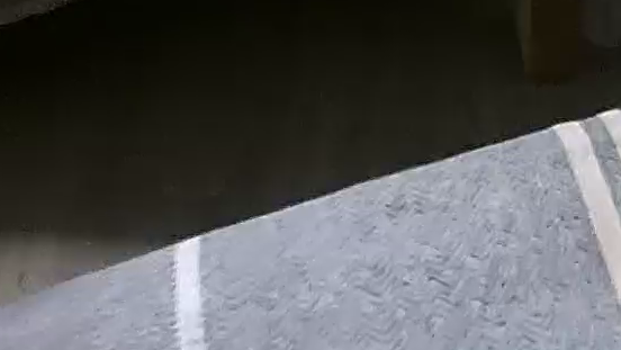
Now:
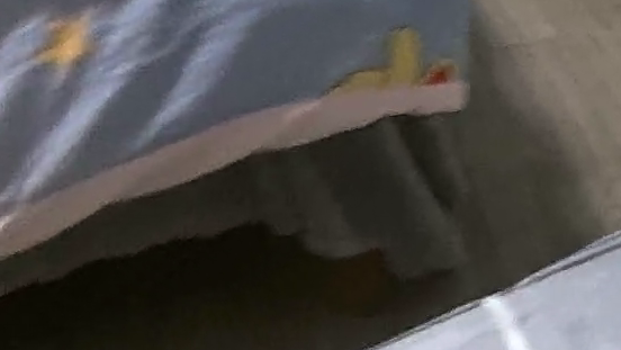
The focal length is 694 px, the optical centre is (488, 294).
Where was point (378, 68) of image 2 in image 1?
out of view
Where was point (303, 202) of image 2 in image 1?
out of view
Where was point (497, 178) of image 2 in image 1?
out of view
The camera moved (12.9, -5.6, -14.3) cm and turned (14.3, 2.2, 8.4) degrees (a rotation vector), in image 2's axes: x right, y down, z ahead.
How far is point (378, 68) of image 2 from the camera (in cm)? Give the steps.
Match in image 1: out of view, so can't triangulate
Depth ≈ 40.5 cm
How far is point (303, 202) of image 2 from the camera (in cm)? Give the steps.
Match in image 1: out of view, so can't triangulate
Depth ≈ 52.7 cm
